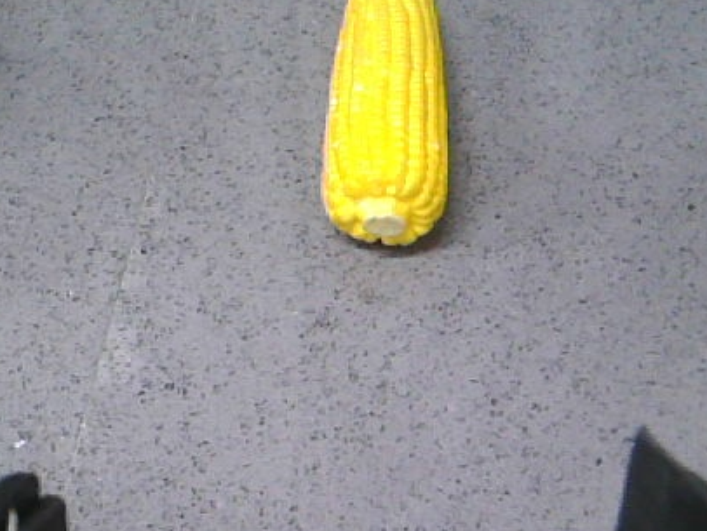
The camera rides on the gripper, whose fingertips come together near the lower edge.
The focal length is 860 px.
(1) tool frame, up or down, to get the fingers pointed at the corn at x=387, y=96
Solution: Up.
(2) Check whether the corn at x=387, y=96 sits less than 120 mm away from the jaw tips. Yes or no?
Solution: No.
